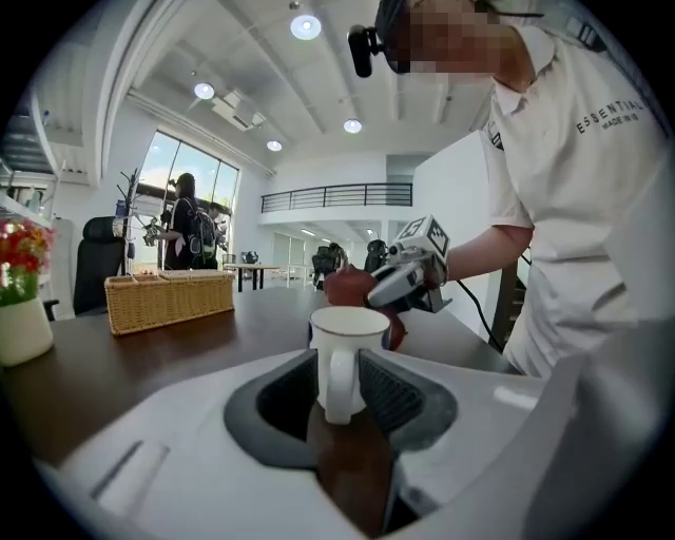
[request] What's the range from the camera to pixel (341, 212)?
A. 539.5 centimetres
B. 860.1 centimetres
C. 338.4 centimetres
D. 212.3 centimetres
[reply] A
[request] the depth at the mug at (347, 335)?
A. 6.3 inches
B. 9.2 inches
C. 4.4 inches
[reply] C
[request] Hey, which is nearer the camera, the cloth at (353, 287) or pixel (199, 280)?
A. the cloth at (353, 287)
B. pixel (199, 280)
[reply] A
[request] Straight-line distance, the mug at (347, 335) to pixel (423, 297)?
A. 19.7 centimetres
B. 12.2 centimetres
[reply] A
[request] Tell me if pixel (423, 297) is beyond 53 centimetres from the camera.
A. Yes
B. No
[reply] B
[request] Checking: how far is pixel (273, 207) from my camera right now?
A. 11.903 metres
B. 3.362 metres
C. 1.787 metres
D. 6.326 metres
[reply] D
